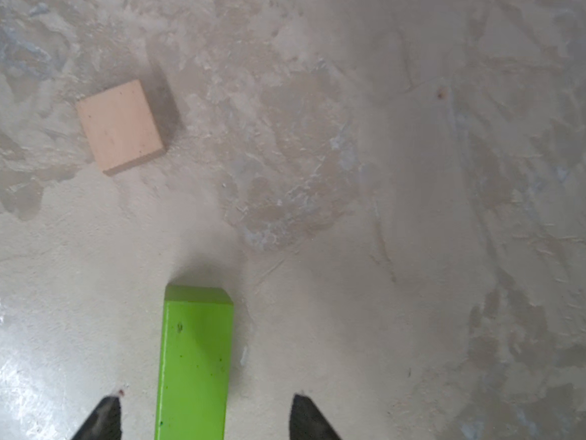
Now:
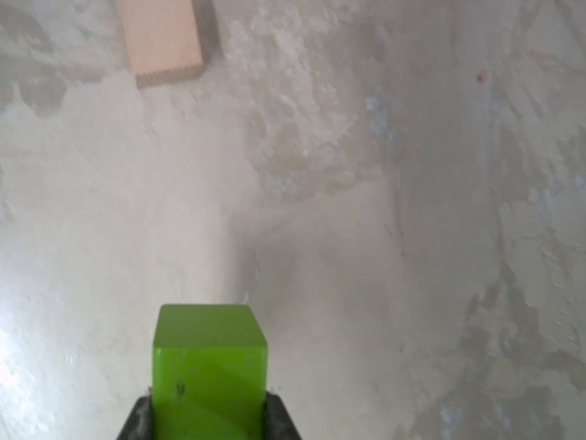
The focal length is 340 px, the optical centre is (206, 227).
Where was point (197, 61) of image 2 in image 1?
[158, 147]
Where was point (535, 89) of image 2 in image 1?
[498, 94]
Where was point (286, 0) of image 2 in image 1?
[237, 64]
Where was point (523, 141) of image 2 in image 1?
[496, 146]
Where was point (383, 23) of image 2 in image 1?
[334, 64]
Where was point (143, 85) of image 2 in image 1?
[113, 172]
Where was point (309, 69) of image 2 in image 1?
[269, 123]
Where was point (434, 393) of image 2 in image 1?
[451, 411]
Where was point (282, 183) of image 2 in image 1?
[262, 236]
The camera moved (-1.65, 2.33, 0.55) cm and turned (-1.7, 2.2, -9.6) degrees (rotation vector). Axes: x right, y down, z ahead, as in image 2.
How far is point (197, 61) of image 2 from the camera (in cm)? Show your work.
Match in image 1: (158, 147)
Lens distortion: small, but non-square pixels can throw off triangulation
Estimated depth ≈ 13.9 cm
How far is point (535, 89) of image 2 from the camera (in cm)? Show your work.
Match in image 1: (498, 94)
Lens distortion: small, but non-square pixels can throw off triangulation
Estimated depth ≈ 18.3 cm
